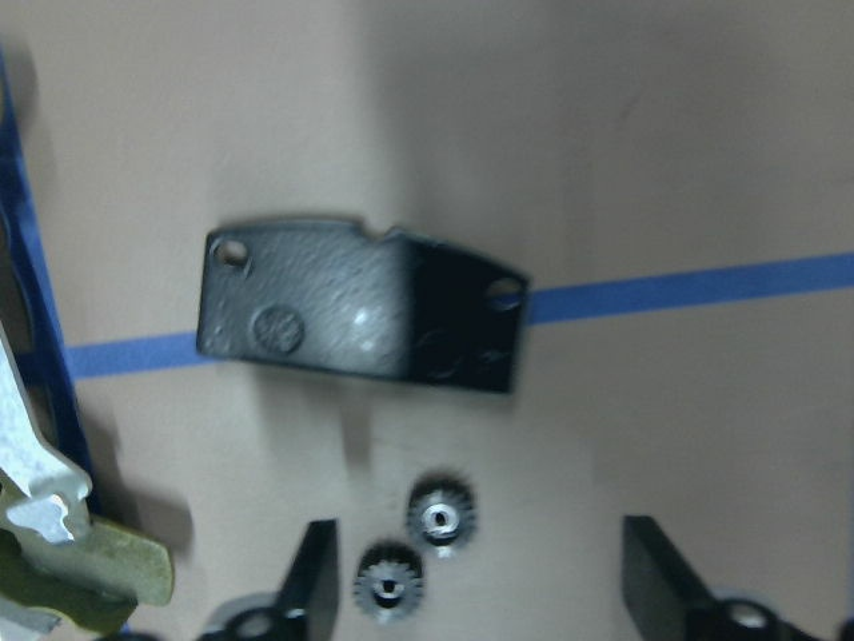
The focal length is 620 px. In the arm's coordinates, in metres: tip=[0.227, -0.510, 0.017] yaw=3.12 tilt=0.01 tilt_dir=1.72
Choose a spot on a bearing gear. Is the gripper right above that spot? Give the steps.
Bearing gear: pixel (439, 510)
Going straight down, the gripper lands at: (472, 501)
Gap right in the picture ≈ -0.010 m
Gap up in the picture ≈ -0.002 m
Picture right, in the arm's axes = (cos(yaw), sin(yaw)) = (cos(3.12), sin(3.12)) = (-1.000, 0.022)
Picture up, in the arm's axes = (-sin(yaw), cos(yaw)) = (-0.022, -1.000)
Move = gap right × picture right + gap up × picture up = -0.010 × (-1.000, 0.022) + (-0.002) × (-0.022, -1.000) = (0.010, 0.002) m
Target = tip + move = (0.227, -0.510) + (0.010, 0.002) = (0.237, -0.508) m
Length of the move = √(0.010² + 0.002²) = 0.010 m
Lined up (within 0.02 m)? 0.010 < 0.02, so yes
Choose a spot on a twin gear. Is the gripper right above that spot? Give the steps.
Twin gear: pixel (388, 582)
Going straight down, the gripper lands at: (472, 501)
Gap right in the picture ≈ -0.026 m
Gap up in the picture ≈ -0.026 m
Picture right, in the arm's axes = (cos(yaw), sin(yaw)) = (cos(3.12), sin(3.12)) = (-1.000, 0.022)
Picture up, in the arm's axes = (-sin(yaw), cos(yaw)) = (-0.022, -1.000)
Move = gap right × picture right + gap up × picture up = -0.026 × (-1.000, 0.022) + (-0.026) × (-0.022, -1.000) = (0.027, 0.025) m
Target = tip + move = (0.227, -0.510) + (0.027, 0.025) = (0.254, -0.485) m
Length of the move = √(0.027² + 0.025²) = 0.037 m
Lined up (within 0.02 m)? 0.037 ≥ 0.02, so no
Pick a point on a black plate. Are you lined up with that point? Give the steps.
Black plate: pixel (362, 305)
Going straight down, the gripper lands at: (472, 501)
Gap right in the picture ≈ -0.029 m
Gap up in the picture ≈ 0.062 m
Picture right, in the arm's axes = (cos(yaw), sin(yaw)) = (cos(3.12), sin(3.12)) = (-1.000, 0.022)
Picture up, in the arm's axes = (-sin(yaw), cos(yaw)) = (-0.022, -1.000)
Move = gap right × picture right + gap up × picture up = -0.029 × (-1.000, 0.022) + 0.062 × (-0.022, -1.000) = (0.028, -0.063) m
Target = tip + move = (0.227, -0.510) + (0.028, -0.063) = (0.255, -0.573) m
Length of the move = √(0.028² + (-0.063)²) = 0.069 m
Lined up (within 0.02 m)? 0.069 ≥ 0.02, so no
